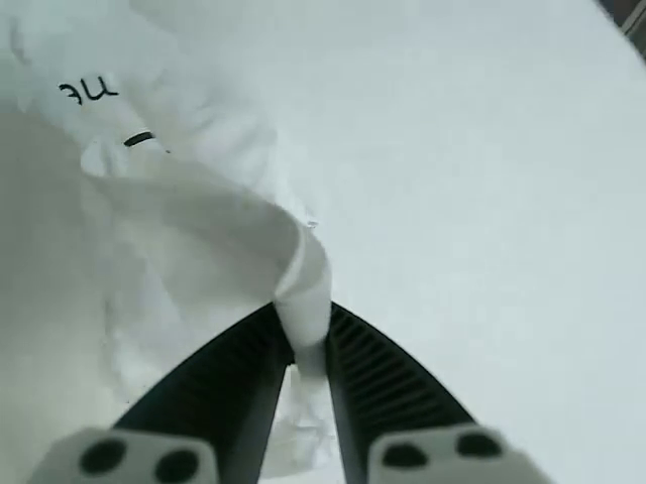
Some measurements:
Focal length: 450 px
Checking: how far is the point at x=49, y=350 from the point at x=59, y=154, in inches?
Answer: 4.4 in
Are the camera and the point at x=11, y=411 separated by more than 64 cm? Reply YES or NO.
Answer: NO
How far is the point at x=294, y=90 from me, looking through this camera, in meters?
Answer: 0.285 m
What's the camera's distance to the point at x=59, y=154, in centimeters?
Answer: 24.4 cm
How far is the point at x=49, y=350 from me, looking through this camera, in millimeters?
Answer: 262 mm
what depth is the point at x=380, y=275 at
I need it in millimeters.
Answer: 304 mm
